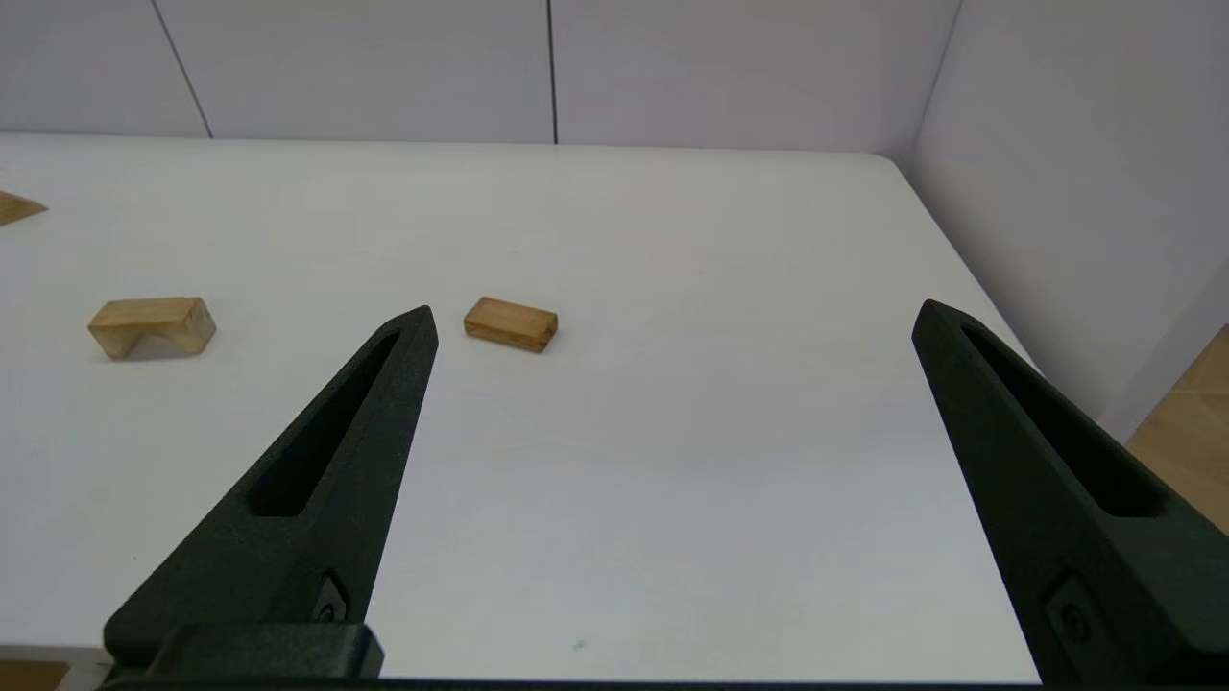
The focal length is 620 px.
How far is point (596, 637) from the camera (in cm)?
25.9
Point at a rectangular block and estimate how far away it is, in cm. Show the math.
Position in the image: (505, 322)
Edge pixels: (467, 313), (553, 334)
Span in the image = sqrt((553 - 467)**2 + (334 - 313)**2) = 89 px
True span ~ 5.9 cm
Distance from the camera = focal length * true span / span in the image = 620 * 5.9 / 89 = 41.1 cm
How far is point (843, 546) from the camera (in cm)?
29.3
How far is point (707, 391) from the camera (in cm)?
37.5
